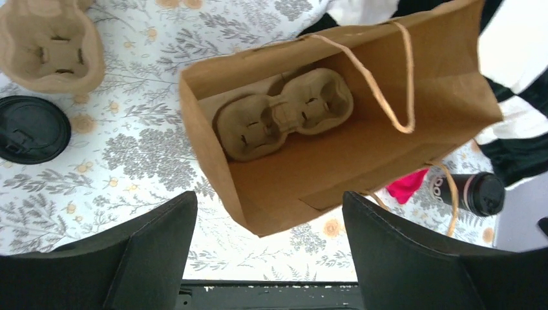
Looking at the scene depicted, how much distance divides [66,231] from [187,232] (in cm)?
40.1

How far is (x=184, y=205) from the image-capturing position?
0.414 ft

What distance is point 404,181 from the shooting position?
1.904 ft

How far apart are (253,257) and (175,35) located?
1.340 feet

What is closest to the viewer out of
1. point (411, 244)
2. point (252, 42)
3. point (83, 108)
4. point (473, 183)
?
point (411, 244)

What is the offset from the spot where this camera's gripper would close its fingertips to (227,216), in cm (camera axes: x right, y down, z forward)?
(-8.3, 8.4, 34.4)

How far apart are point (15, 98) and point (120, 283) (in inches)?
17.07

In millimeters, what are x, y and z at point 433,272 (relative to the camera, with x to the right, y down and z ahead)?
(38, 27, 65)

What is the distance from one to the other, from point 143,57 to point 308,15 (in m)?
0.31

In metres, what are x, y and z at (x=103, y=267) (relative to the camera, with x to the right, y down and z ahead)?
(-0.042, 0.027, 0.067)

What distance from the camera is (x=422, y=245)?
0.240 ft

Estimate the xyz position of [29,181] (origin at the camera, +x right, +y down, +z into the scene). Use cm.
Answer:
(-35.6, 3.3, 39.7)

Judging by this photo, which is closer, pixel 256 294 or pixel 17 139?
pixel 17 139

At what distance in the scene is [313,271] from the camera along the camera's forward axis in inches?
21.73

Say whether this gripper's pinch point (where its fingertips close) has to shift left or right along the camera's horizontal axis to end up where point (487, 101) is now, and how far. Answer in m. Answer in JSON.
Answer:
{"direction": "right", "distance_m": 0.205}

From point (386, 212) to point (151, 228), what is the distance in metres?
0.09

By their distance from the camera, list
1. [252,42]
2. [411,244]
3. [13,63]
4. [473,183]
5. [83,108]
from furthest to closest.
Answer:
[473,183]
[252,42]
[83,108]
[13,63]
[411,244]

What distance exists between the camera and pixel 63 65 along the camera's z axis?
37.9 cm

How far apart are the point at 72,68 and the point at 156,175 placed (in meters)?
0.19

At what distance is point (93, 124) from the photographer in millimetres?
420

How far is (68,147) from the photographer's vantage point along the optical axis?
0.41 m

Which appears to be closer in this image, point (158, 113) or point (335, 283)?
point (158, 113)

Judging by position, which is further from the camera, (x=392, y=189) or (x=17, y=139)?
(x=392, y=189)

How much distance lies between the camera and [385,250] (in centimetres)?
9.4

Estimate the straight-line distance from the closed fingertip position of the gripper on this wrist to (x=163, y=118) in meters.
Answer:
0.36

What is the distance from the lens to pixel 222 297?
494mm

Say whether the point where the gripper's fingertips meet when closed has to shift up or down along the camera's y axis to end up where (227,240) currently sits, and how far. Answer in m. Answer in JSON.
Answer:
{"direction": "down", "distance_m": 0.128}
